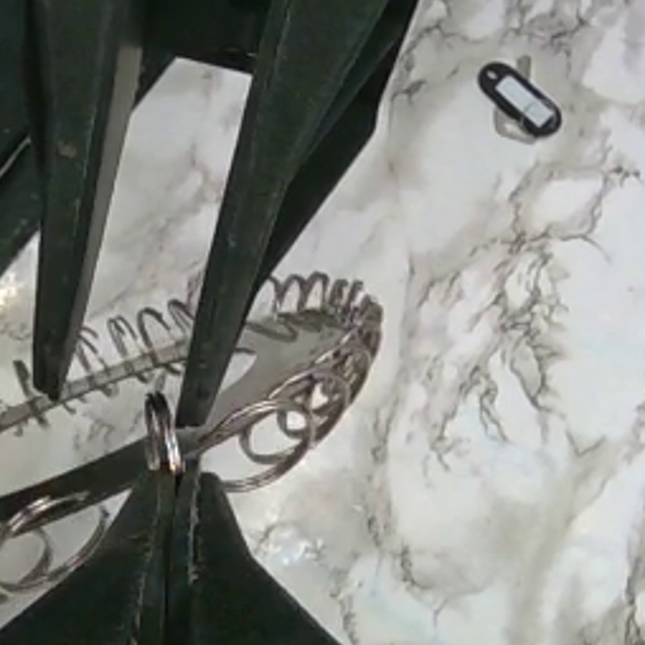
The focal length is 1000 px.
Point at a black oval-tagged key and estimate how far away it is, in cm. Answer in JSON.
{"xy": [516, 97], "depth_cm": 49.9}
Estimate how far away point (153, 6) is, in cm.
18.8
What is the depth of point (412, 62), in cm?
49.5
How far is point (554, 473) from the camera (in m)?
0.436
